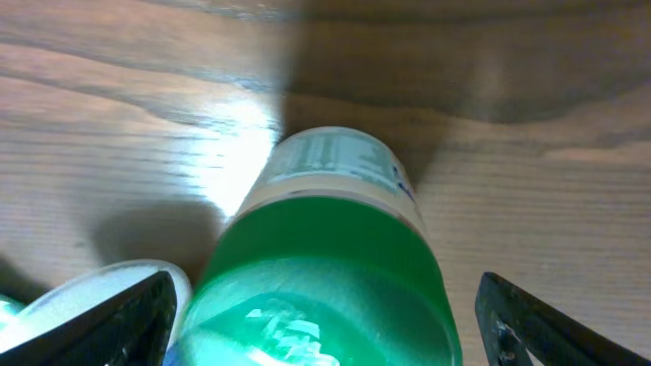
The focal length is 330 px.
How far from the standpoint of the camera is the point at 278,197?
0.088 meters

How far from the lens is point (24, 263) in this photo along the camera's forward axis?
0.188m

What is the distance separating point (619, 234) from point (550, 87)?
8.1 centimetres

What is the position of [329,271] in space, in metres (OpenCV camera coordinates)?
(0.001, 0.018, 0.067)

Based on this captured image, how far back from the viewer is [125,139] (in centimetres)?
14.7

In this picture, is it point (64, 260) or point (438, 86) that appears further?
point (64, 260)

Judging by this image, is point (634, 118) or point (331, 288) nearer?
point (331, 288)

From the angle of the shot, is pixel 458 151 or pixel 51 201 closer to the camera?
pixel 458 151

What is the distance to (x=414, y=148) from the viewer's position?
13.8 centimetres

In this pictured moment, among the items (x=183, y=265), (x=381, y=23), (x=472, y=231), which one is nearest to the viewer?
(x=381, y=23)

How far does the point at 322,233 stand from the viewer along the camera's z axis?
73 millimetres

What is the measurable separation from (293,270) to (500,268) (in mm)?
136

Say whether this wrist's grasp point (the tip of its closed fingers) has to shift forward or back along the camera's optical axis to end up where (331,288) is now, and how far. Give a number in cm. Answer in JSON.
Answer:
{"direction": "back", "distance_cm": 2.8}

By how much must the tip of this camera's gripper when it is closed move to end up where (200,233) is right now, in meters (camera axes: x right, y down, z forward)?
(-0.062, -0.009, 0.072)

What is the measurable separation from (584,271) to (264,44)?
0.593ft

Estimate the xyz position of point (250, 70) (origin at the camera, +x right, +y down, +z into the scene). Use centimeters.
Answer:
(-2.8, -4.4, 12.9)

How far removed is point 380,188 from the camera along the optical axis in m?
0.095

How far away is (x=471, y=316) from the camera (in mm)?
86

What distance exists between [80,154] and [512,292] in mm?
179

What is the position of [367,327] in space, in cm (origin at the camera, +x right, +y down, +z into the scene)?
(0.9, 3.0, 6.6)

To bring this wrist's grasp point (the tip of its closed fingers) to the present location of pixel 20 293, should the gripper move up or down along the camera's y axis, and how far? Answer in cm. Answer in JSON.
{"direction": "down", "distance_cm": 3.3}

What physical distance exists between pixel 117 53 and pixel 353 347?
0.453ft

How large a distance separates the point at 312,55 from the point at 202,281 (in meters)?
0.090

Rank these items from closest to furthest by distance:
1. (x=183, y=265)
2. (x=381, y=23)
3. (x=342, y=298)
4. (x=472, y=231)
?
(x=342, y=298), (x=381, y=23), (x=472, y=231), (x=183, y=265)

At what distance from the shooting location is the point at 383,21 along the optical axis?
118mm

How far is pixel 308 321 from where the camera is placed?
6.6 centimetres

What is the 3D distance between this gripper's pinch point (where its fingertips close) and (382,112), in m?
0.077
